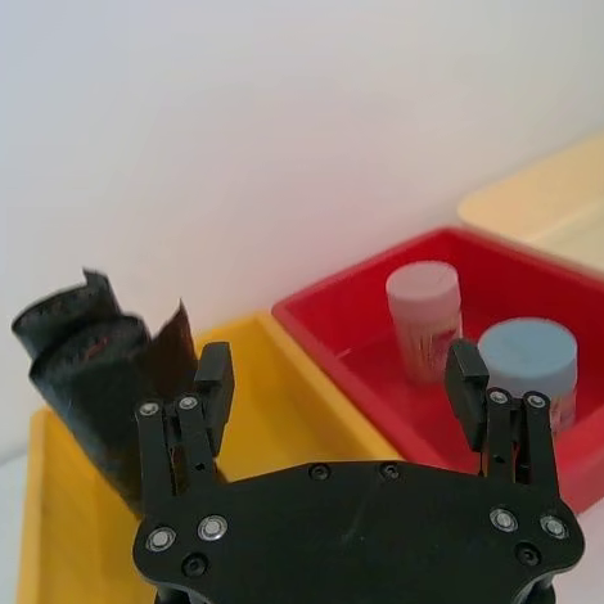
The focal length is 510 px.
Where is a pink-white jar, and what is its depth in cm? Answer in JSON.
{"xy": [422, 289], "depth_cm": 34.2}
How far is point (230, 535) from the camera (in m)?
0.10
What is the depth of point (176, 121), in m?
0.40
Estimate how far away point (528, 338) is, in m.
0.27
